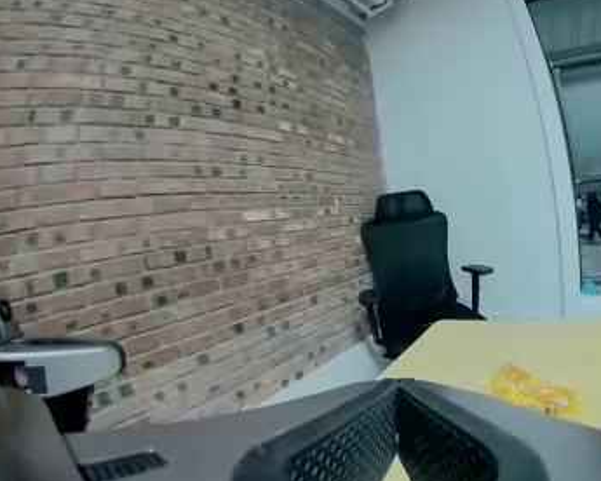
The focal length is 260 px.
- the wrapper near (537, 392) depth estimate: 15 cm
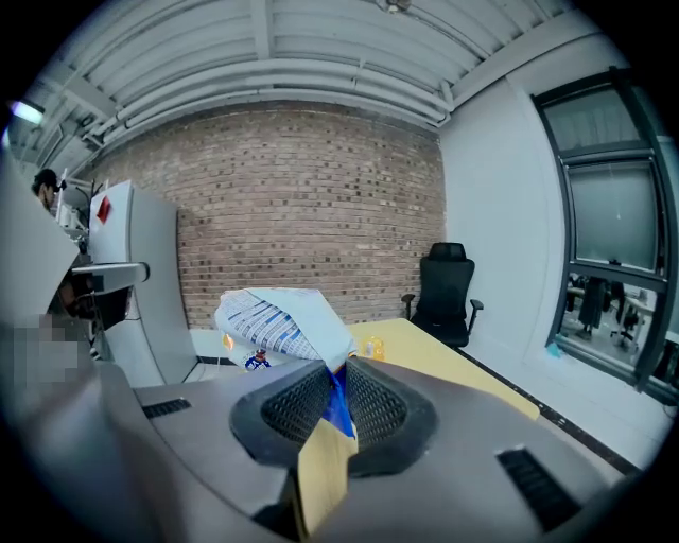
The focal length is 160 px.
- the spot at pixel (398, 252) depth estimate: 148 cm
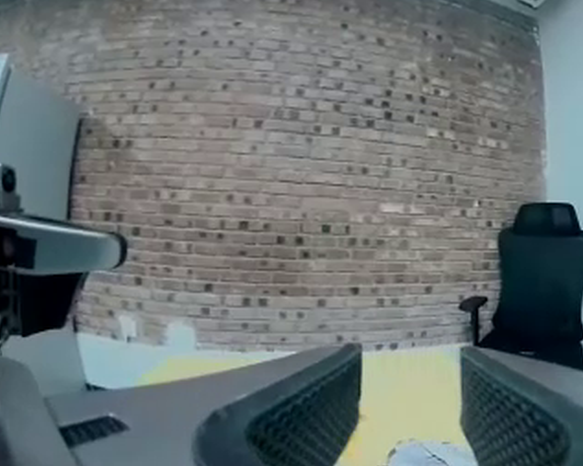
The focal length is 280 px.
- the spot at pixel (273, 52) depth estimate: 129 cm
